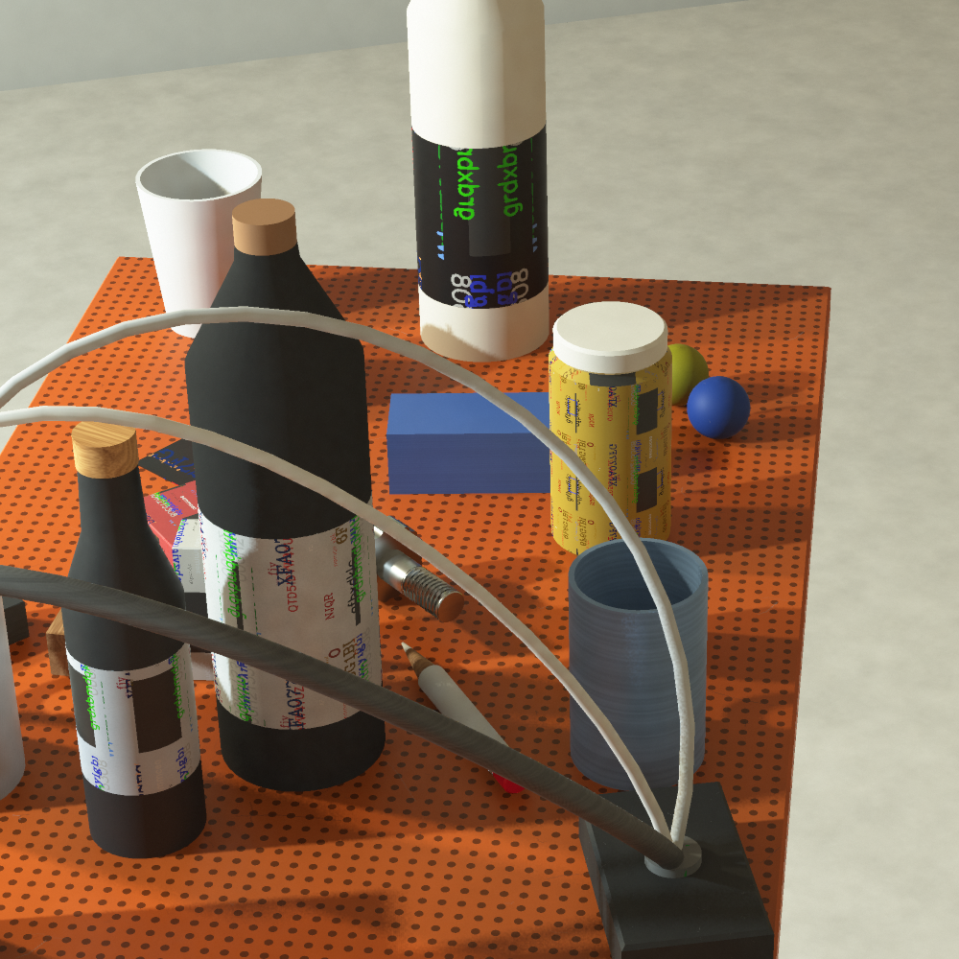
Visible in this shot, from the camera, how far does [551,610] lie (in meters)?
1.531

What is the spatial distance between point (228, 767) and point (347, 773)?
0.065 metres

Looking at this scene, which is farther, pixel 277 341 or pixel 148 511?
pixel 148 511

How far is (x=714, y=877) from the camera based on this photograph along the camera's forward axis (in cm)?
127.7

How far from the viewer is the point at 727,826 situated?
1311 millimetres

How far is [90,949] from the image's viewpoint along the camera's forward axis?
4.228ft

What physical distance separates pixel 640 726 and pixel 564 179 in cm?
244.5

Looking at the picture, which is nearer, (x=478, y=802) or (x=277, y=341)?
(x=277, y=341)

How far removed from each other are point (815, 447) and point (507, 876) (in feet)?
1.509

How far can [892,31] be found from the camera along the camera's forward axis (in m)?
4.192

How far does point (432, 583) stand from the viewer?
1500mm

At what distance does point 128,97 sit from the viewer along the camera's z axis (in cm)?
404.6

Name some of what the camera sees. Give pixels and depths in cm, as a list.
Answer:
- bottle [282, 526]: 130.8 cm

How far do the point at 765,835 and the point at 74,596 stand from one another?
1.378 feet

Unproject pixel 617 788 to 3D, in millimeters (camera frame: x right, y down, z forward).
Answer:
(71, 160, 1385)

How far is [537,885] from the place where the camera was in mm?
1321

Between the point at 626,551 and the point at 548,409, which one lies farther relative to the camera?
the point at 548,409

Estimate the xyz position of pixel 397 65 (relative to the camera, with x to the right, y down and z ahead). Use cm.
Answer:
(-12.6, -63.8, 412.5)
